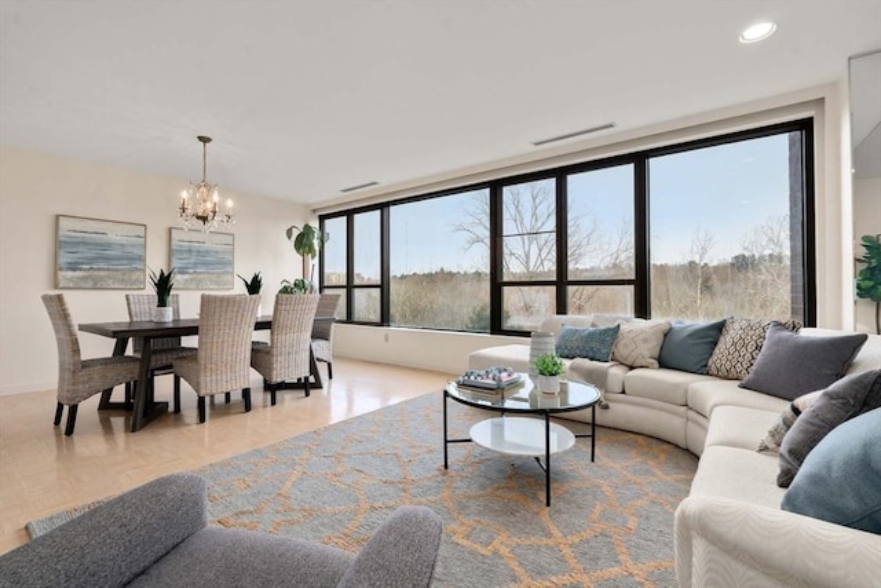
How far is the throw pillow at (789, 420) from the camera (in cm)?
154.5
